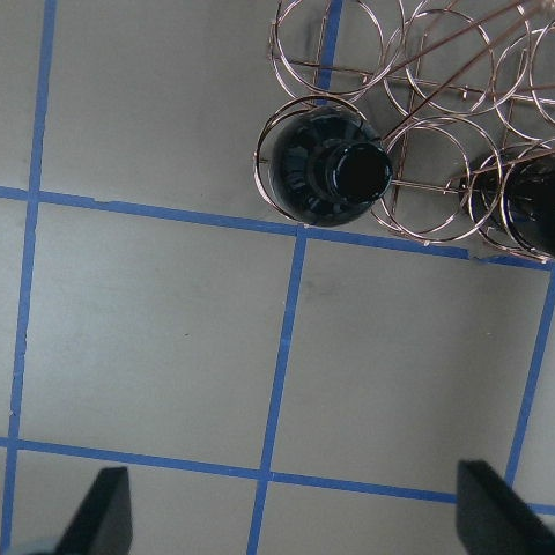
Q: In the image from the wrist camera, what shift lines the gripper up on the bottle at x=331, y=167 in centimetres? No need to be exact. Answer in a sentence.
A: Adjust 2 centimeters right and 10 centimeters up.
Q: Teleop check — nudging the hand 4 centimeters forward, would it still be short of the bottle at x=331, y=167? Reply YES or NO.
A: YES.
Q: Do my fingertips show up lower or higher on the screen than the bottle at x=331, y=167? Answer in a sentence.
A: In the picture, the fingertips appear lower than the bottle at x=331, y=167.
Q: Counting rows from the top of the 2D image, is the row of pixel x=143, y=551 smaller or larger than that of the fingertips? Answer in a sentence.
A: The row number is larger for pixel x=143, y=551.
